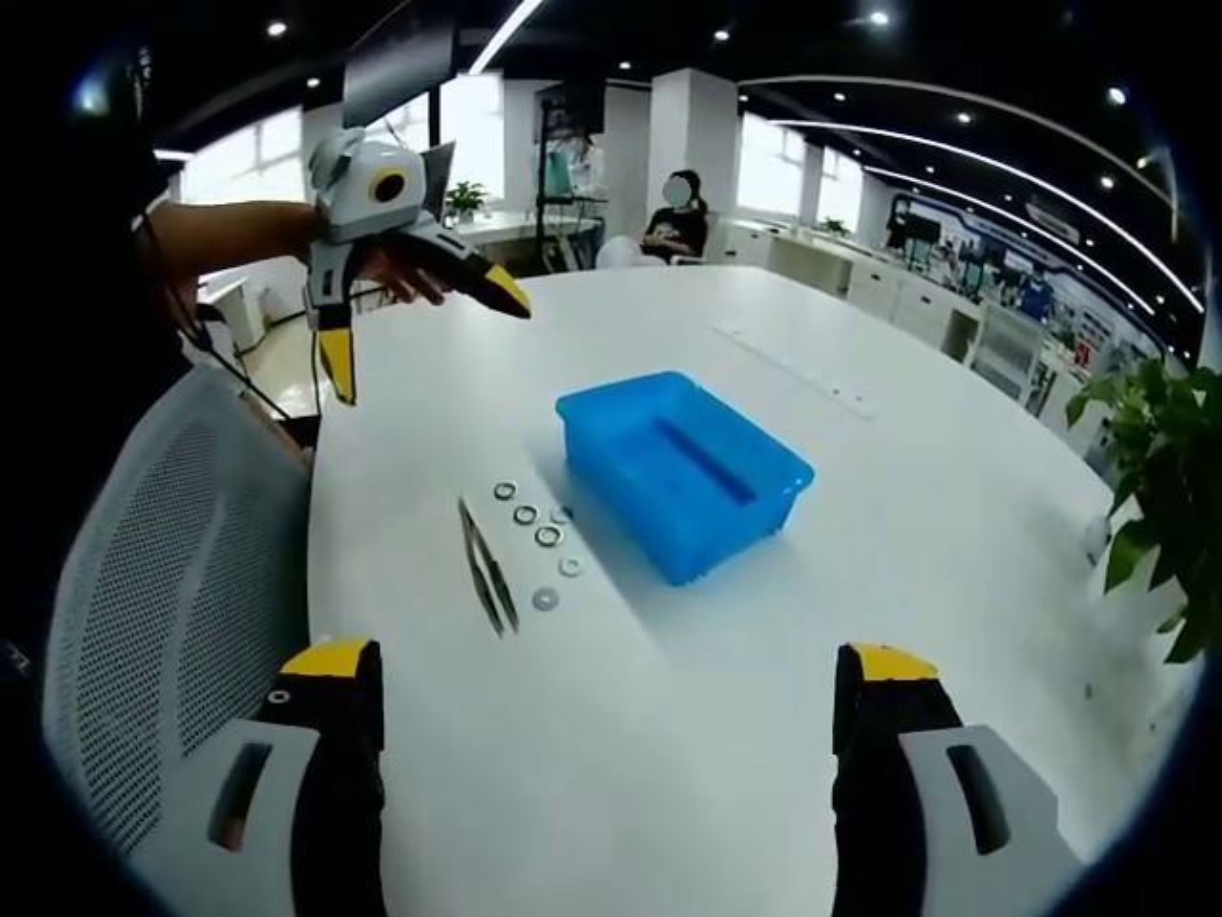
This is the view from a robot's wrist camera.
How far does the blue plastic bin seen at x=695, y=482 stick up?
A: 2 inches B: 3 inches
A
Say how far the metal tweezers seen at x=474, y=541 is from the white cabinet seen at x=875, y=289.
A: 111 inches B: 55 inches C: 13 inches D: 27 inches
A
